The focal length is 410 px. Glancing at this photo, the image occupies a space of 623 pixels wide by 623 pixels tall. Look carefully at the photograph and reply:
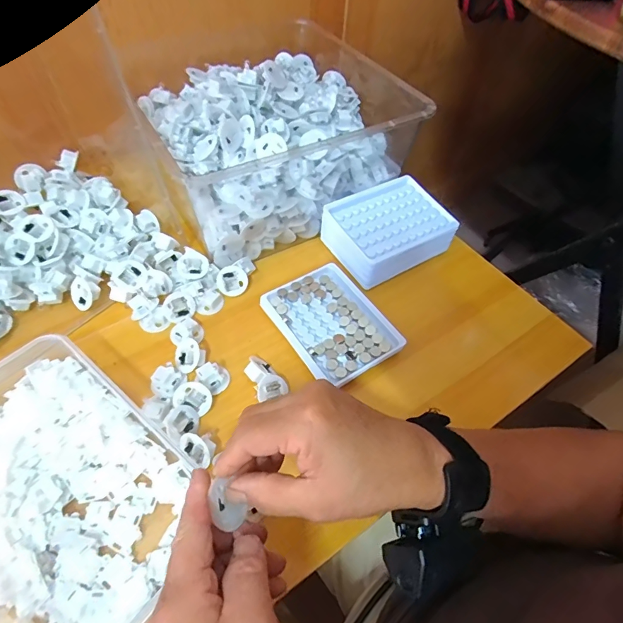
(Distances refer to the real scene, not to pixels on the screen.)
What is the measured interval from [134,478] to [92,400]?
0.256ft

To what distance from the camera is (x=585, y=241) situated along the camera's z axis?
673 mm

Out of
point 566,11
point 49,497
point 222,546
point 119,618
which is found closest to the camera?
point 222,546

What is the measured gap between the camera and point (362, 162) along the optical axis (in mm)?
505

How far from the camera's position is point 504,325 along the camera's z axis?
44.6 centimetres

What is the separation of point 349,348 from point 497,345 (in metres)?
0.160

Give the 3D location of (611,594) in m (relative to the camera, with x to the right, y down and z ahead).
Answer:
(0.147, 0.139, 0.203)

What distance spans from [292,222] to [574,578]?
0.394 m

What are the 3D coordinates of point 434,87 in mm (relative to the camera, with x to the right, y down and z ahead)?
(285, -517, 956)

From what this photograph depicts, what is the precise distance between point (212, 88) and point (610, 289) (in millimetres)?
684

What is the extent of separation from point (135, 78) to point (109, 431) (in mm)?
457

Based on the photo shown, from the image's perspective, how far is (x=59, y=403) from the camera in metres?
0.355

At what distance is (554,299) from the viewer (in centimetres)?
111.4

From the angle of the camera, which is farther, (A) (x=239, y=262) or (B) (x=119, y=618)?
(A) (x=239, y=262)

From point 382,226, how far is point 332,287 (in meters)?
0.094

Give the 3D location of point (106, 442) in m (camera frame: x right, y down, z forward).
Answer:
(-0.170, 0.109, 0.343)

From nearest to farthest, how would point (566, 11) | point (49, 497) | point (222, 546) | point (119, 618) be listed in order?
point (222, 546)
point (119, 618)
point (49, 497)
point (566, 11)

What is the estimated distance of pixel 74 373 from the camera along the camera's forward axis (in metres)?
0.370

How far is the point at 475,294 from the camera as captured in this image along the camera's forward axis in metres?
0.474

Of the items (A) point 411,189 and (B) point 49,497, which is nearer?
(B) point 49,497

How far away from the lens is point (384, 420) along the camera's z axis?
0.854ft

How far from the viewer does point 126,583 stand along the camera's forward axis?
288mm
